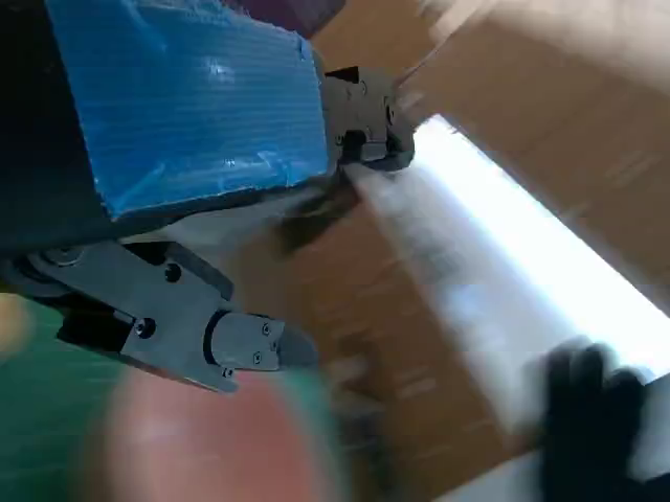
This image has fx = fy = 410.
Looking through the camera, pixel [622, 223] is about 1.66 m away.
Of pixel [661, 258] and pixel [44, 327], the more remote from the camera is pixel [661, 258].
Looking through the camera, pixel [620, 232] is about 1.67 m away.
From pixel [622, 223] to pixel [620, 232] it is 0.04 m.
